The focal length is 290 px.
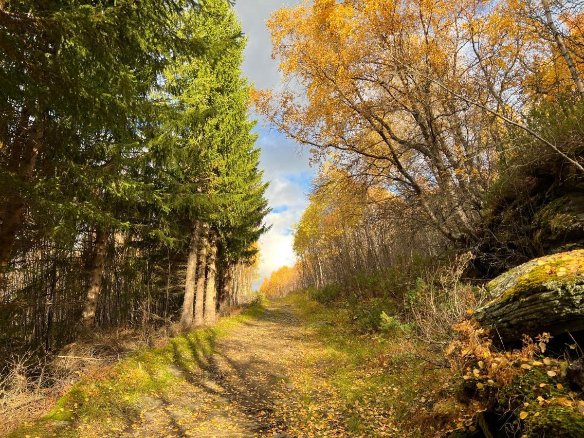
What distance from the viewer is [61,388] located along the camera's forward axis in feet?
16.9

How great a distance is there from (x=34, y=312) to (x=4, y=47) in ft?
22.0

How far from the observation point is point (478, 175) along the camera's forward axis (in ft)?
26.0

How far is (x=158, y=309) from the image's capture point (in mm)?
13227

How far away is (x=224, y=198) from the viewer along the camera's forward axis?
9805 mm

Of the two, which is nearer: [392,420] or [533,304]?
[533,304]

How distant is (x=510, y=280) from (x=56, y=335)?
35.0ft

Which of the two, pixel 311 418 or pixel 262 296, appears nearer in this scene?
pixel 311 418

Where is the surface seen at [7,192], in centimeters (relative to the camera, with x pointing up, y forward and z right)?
(44, 478, -476)

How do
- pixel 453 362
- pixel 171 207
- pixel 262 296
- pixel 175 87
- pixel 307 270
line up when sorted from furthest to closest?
pixel 307 270 > pixel 262 296 > pixel 175 87 > pixel 171 207 > pixel 453 362

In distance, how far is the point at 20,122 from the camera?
19.1 ft

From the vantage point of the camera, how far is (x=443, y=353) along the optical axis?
4.43 meters

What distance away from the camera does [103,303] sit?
1031 cm

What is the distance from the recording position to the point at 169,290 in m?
12.4

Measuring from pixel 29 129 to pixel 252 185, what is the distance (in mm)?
9347

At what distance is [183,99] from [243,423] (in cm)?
948

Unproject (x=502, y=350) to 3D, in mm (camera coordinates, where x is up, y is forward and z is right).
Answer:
(-1445, 3139, 2315)

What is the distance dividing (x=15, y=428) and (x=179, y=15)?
715cm

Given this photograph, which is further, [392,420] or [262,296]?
[262,296]

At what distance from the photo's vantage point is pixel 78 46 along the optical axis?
187 inches

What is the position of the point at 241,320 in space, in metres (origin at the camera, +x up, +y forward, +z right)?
(-5.24, 14.76, -2.62)

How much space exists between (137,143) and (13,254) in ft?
11.6

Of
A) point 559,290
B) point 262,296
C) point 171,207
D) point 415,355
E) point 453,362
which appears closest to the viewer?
point 559,290
